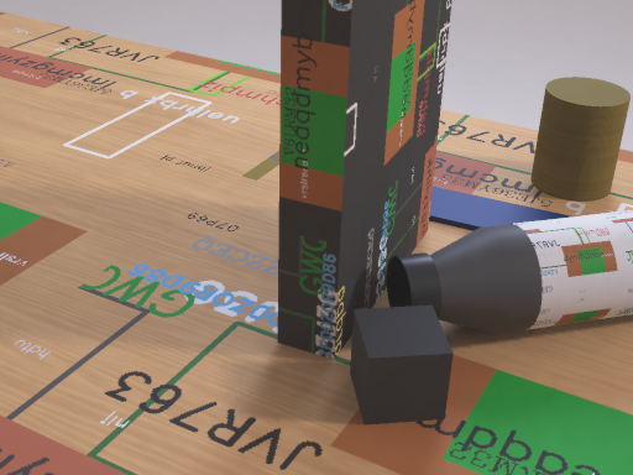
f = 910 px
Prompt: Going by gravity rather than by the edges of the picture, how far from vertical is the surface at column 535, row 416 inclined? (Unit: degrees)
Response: 90

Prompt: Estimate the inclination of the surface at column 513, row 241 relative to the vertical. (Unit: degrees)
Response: 75

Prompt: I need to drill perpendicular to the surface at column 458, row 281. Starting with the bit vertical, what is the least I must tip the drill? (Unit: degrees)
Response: 53

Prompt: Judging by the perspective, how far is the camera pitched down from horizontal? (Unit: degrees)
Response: 30

